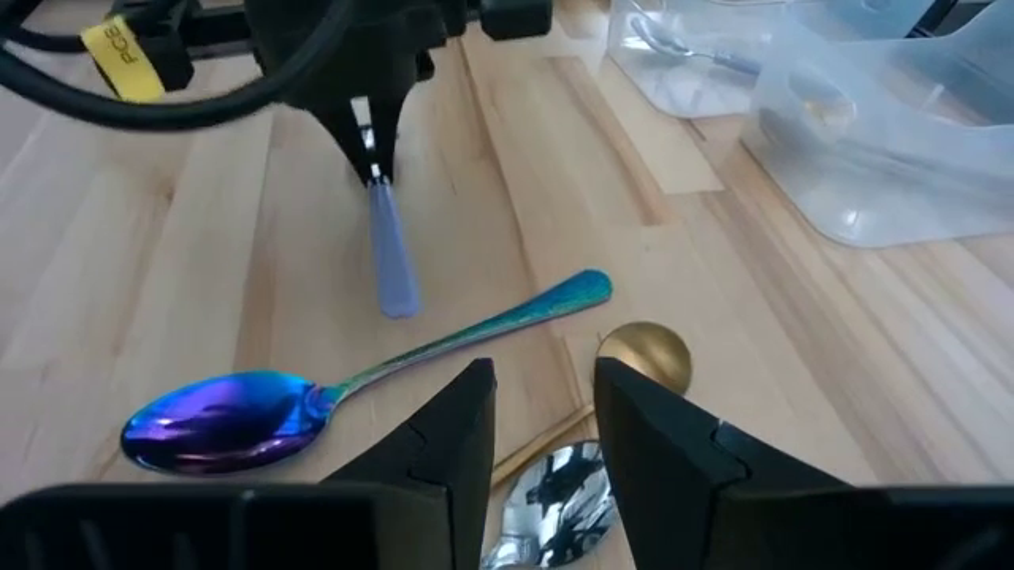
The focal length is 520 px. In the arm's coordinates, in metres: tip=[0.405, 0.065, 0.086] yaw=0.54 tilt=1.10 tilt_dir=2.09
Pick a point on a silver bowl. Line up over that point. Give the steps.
Silver bowl: at (555, 494)
Going straight down, the gripper lands at: (521, 522)
Error right in the image ≈ 0.012 m
Error up in the image ≈ 0.008 m
Image right, in the arm's axes = (cos(yaw), sin(yaw)) = (cos(0.54), sin(0.54)) = (0.858, 0.514)
Image up, in the arm's axes = (-sin(yaw), cos(yaw)) = (-0.514, 0.858)
Move = error right × image right + error up × image up = 0.012 × (0.858, 0.514) + 0.008 × (-0.514, 0.858) = (0.006, 0.013) m
Target = tip + move = (0.405, 0.065) + (0.006, 0.013) = (0.411, 0.078) m
Length of the move = √(0.006² + 0.013²) = 0.014 m
Already lined up (within 0.02 m)? 0.014 < 0.02, so yes
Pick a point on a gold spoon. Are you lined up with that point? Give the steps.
Gold spoon: at (645, 352)
Going straight down, the gripper lands at: (521, 522)
Error right in the image ≈ 0.053 m
Error up in the image ≈ 0.065 m
Image right, in the arm's axes = (cos(yaw), sin(yaw)) = (cos(0.54), sin(0.54)) = (0.858, 0.514)
Image up, in the arm's axes = (-sin(yaw), cos(yaw)) = (-0.514, 0.858)
Move = error right × image right + error up × image up = 0.053 × (0.858, 0.514) + 0.065 × (-0.514, 0.858) = (0.012, 0.083) m
Target = tip + move = (0.405, 0.065) + (0.012, 0.083) = (0.417, 0.148) m
Length of the move = √(0.012² + 0.083²) = 0.084 m
Lined up (within 0.02 m)? 0.084 ≥ 0.02, so no
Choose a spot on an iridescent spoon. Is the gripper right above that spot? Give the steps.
Iridescent spoon: at (317, 404)
Going straight down, the gripper lands at: (521, 522)
Error right in the image ≈ -0.079 m
Error up in the image ≈ 0.040 m
Image right, in the arm's axes = (cos(yaw), sin(yaw)) = (cos(0.54), sin(0.54)) = (0.858, 0.514)
Image up, in the arm's axes = (-sin(yaw), cos(yaw)) = (-0.514, 0.858)
Move = error right × image right + error up × image up = -0.079 × (0.858, 0.514) + 0.040 × (-0.514, 0.858) = (-0.088, -0.006) m
Target = tip + move = (0.405, 0.065) + (-0.088, -0.006) = (0.317, 0.059) m
Length of the move = √((-0.088)² + (-0.006)²) = 0.088 m
Lined up (within 0.02 m)? 0.088 ≥ 0.02, so no
